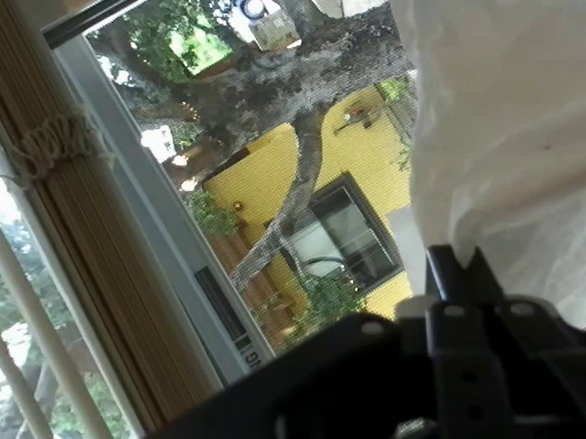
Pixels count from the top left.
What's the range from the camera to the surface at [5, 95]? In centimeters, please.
26.2
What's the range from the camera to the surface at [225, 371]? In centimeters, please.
30.5
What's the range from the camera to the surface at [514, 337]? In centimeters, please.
11.3
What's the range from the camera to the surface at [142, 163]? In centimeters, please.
34.6
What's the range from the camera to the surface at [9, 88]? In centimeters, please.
26.2
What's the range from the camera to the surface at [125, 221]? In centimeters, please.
25.2
